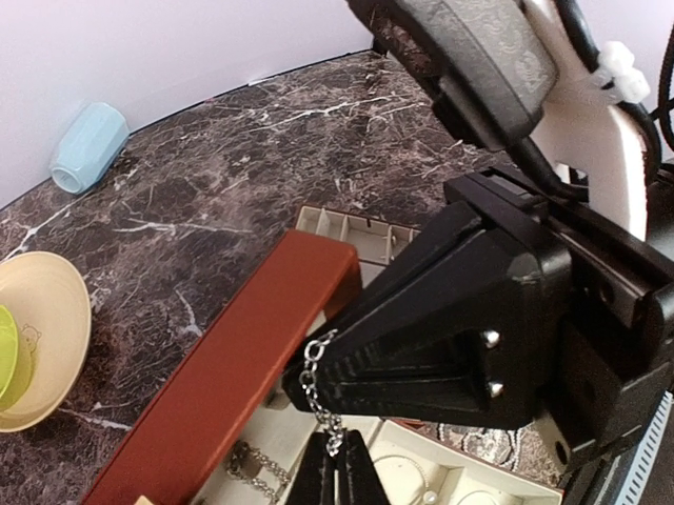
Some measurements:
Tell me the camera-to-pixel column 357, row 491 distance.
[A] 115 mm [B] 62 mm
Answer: B
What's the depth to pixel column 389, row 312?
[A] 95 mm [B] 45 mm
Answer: A
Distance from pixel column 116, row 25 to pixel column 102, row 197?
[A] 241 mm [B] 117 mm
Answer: A
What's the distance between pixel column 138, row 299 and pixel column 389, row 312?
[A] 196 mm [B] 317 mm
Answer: B
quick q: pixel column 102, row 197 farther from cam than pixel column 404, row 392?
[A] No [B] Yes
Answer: B
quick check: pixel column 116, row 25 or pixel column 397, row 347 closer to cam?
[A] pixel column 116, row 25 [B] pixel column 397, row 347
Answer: B
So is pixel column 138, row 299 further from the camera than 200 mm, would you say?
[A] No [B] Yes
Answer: B
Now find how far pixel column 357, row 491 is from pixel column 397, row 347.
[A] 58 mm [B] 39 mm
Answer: B
